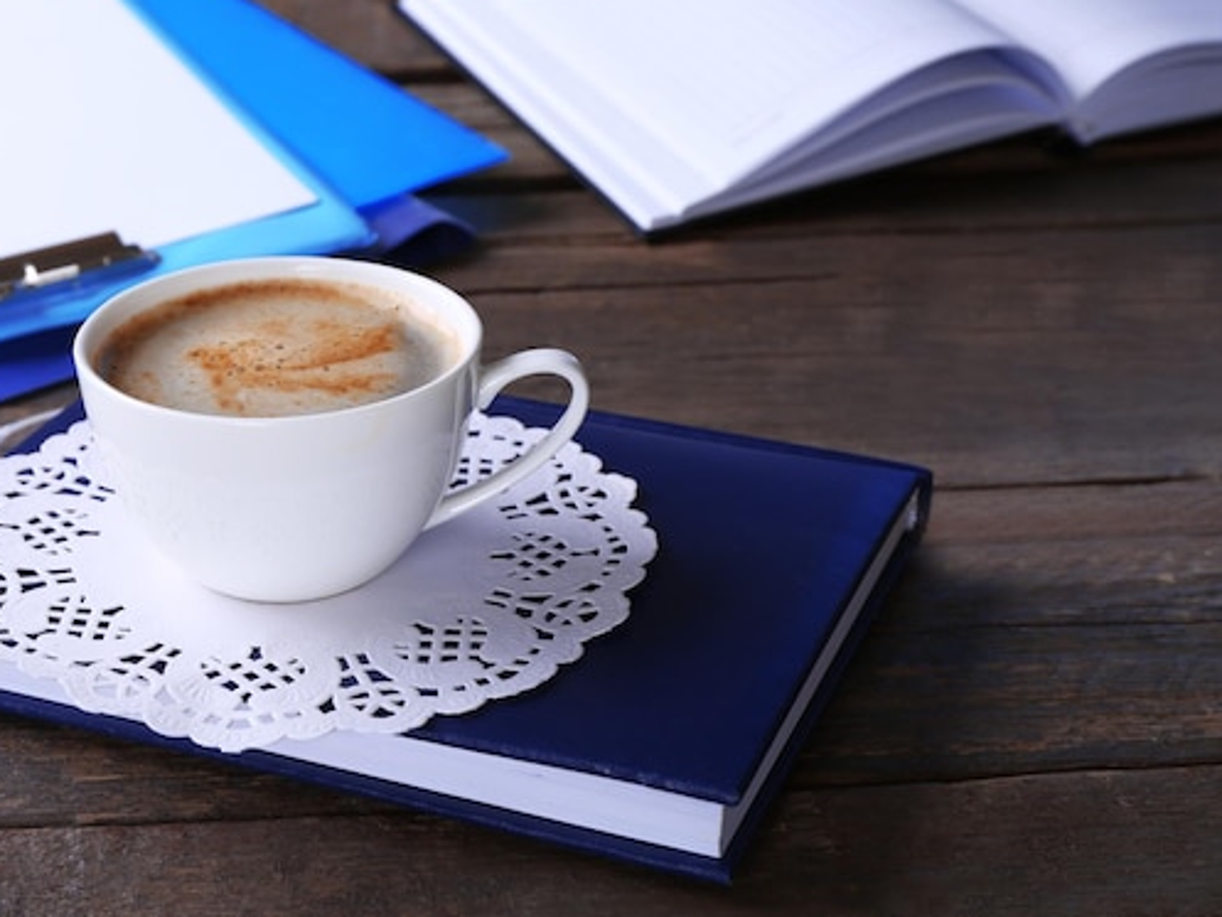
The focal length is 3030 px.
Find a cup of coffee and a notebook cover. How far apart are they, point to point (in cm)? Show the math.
Cup of coffee: at (293, 416), depth ≈ 63.6 cm
Notebook cover: at (655, 665), depth ≈ 65.2 cm
Offset across the image ≈ 9.4 cm
Depth offset = 65.2 − 63.6 = 1.6 cm
Distance = √(offset across the image² + depth offset²) = √(9.4² + 1.6²) = 9.5 cm
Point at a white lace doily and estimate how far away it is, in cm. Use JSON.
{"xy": [308, 652], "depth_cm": 64.9}
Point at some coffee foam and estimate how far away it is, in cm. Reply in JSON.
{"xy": [276, 350], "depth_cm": 67.3}
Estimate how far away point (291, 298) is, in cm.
69.7
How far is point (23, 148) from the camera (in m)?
0.95
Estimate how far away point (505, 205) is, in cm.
97.2
